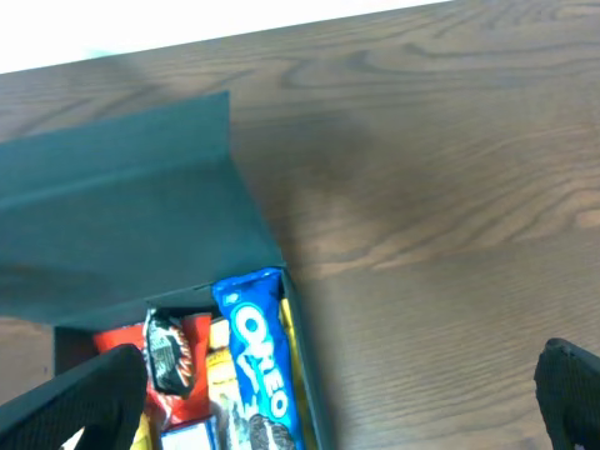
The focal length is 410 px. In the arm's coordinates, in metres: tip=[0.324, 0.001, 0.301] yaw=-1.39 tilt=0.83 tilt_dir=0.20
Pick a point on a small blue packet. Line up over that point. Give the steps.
Small blue packet: at (248, 293)
Where the gripper would land: (347, 389)
Offset right in the picture: about -0.081 m
Offset up in the picture: about 0.073 m
Picture right, in the arm's axes = (cos(yaw), sin(yaw)) = (cos(-1.39), sin(-1.39)) = (0.180, -0.984)
Picture up, in the arm's axes = (-sin(yaw), cos(yaw)) = (0.984, 0.180)
Move = offset right * picture right + offset up * picture up = -0.081 * (0.180, -0.984) + 0.073 * (0.984, 0.180) = (0.057, 0.093) m
Goal = tip + move = (0.324, 0.001) + (0.057, 0.093) = (0.381, 0.094) m
Distance to move = sqrt(0.057^2 + 0.093^2) = 0.109 m
Lined up before moving (within 0.02 m)? 0.109 >= 0.02, so no
